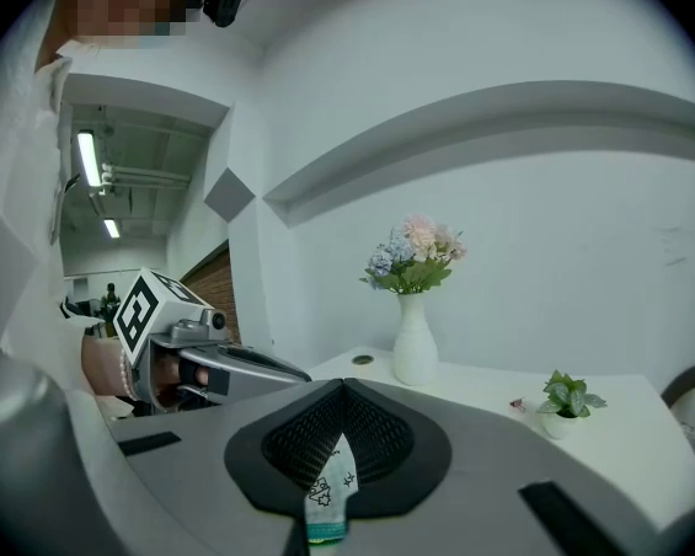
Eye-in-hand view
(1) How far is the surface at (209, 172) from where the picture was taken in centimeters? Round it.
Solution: approximately 87 centimetres
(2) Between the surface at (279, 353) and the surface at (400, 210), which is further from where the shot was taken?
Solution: the surface at (279, 353)
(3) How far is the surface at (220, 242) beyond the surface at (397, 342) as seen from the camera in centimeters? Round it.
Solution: approximately 89 centimetres
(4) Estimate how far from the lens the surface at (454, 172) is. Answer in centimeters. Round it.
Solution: approximately 51 centimetres
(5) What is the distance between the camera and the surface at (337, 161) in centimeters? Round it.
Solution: approximately 67 centimetres
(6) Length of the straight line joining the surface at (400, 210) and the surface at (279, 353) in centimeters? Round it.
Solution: approximately 82 centimetres
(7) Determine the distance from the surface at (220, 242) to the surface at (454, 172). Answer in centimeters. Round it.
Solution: approximately 154 centimetres
